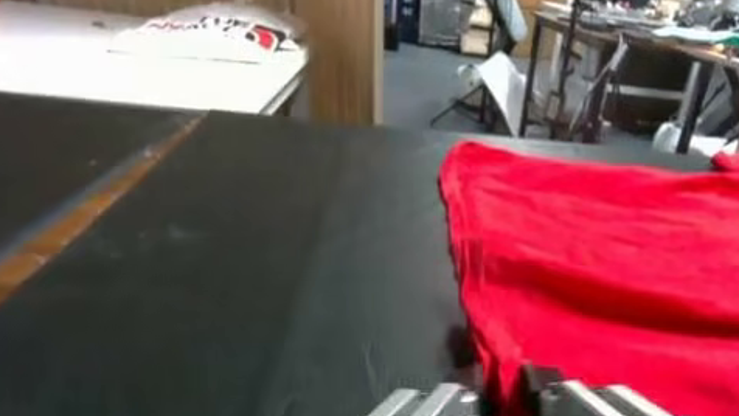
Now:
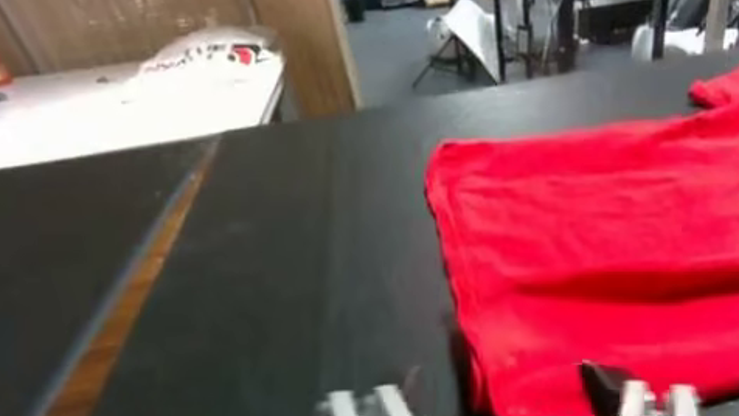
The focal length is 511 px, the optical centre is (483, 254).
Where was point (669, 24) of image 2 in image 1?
[696, 126]
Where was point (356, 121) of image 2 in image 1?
[371, 134]
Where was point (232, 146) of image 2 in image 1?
[216, 127]
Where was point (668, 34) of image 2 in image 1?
[694, 135]
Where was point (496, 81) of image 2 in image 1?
[514, 136]
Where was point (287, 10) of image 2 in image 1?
[327, 7]
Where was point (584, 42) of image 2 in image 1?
[606, 124]
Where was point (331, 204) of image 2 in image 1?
[317, 233]
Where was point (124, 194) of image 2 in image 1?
[50, 152]
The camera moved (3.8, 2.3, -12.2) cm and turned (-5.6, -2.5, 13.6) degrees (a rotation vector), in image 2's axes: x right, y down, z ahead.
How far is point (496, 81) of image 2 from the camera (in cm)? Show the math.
Match in image 1: (514, 136)
Lens distortion: small
With the camera's turn undone = (514, 136) rotated by (5.6, 2.5, -13.6) degrees = (502, 75)
Disparity in x = 502 - 496 = 6 px, too small to triangulate
Estimated depth: about 321.7 cm
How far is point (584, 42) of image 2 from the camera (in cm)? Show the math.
Match in image 1: (606, 124)
Lens distortion: small
With the camera's turn undone = (606, 124) rotated by (5.6, 2.5, -13.6) degrees = (592, 39)
Disparity in x = 592 - 584 = 8 px, too small to triangulate
Estimated depth: about 379.9 cm
